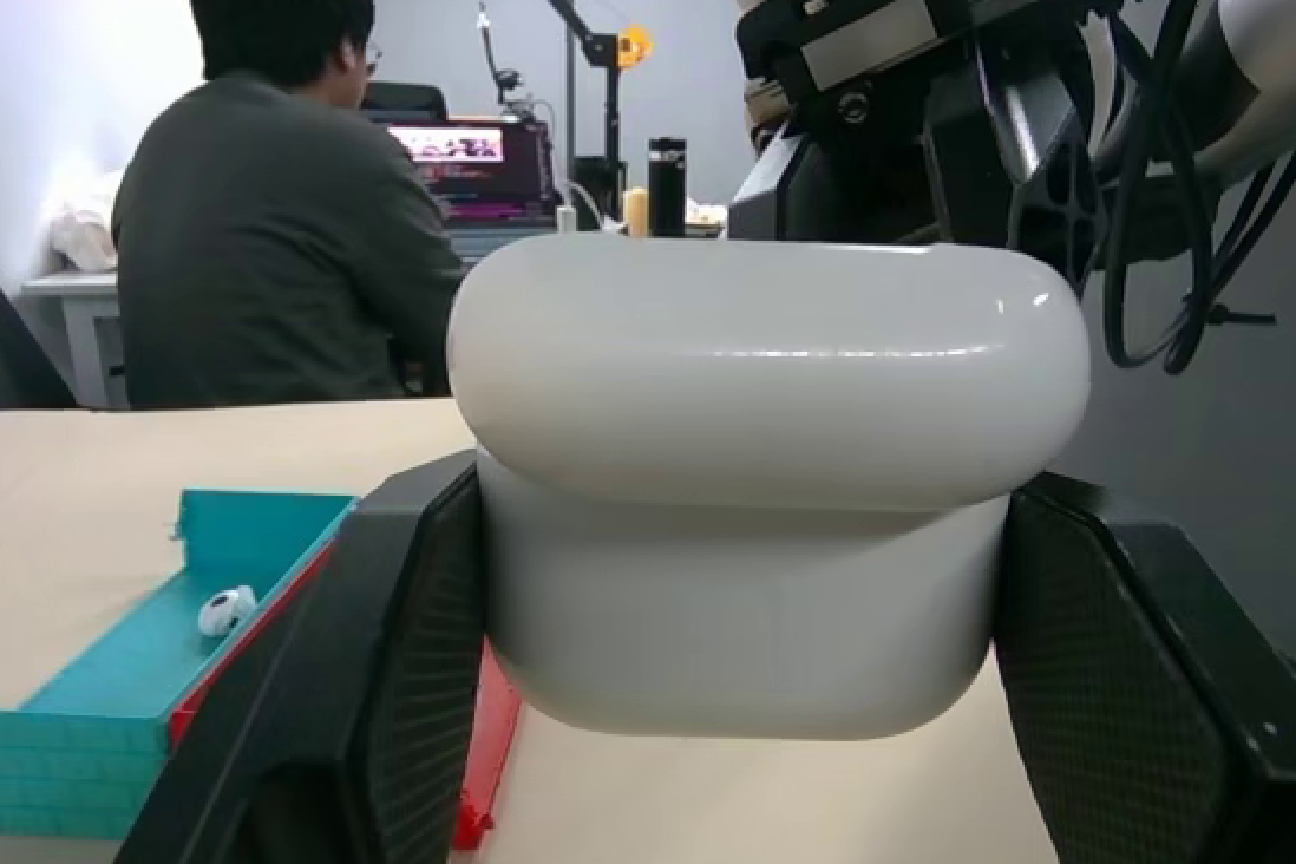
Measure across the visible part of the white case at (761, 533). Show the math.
Real size ≈ 4.7 cm
Opposite edges: (755, 736), (772, 243)
Size in the image = √((772 - 755)² + (736 - 243)²) = 493 px
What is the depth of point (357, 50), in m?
0.967
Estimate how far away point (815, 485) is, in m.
0.077
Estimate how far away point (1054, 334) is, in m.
0.076
